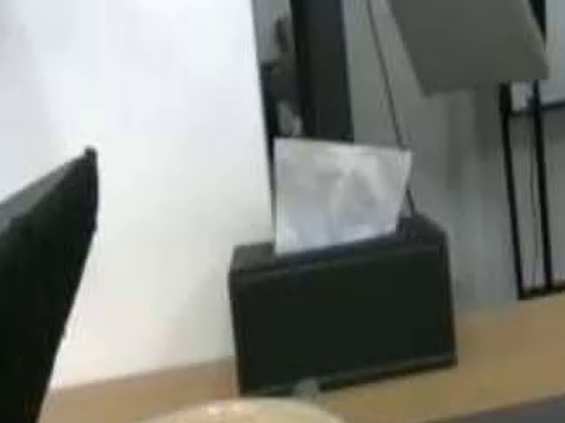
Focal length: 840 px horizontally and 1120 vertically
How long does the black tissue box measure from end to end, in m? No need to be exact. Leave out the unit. 0.19
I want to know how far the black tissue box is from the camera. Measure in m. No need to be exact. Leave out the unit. 0.75
